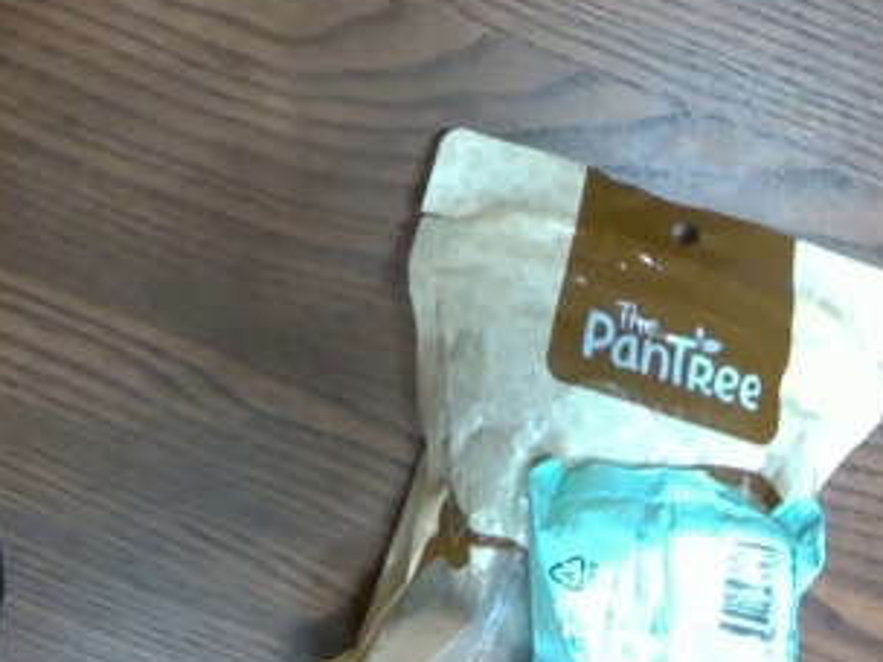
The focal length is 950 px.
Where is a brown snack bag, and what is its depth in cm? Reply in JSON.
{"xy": [646, 335], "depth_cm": 25.8}
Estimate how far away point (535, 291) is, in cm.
25.9
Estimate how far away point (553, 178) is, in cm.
27.4
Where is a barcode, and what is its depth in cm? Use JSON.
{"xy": [747, 602], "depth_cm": 23.6}
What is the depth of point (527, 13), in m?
0.29
